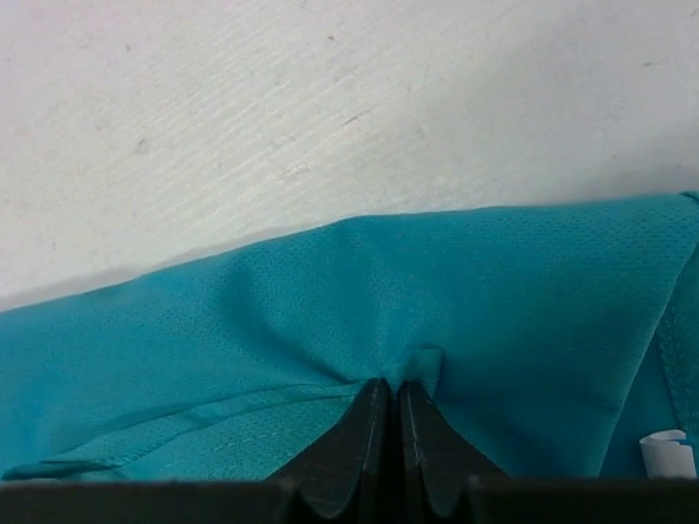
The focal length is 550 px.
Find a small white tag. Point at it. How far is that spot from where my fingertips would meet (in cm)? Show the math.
Where the fingertips would meet: pixel (384, 385), depth ≈ 14.9 cm
Small white tag: pixel (667, 453), depth ≈ 13.5 cm
Ahead = object depth - fingertip depth = 13.5 - 14.9 = -1.4 cm
Right of the fingertips ≈ 7.1 cm
Down from the fingertips ≈ 1.5 cm
Total distance = √(ahead² + right² + down²) = √((-1.4)² + 7.1² + 1.5²) = 7.4 cm
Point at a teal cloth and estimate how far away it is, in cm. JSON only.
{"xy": [551, 326], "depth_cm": 13.5}
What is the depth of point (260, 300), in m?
0.150
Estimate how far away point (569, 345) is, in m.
0.134
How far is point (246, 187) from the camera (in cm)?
16.2
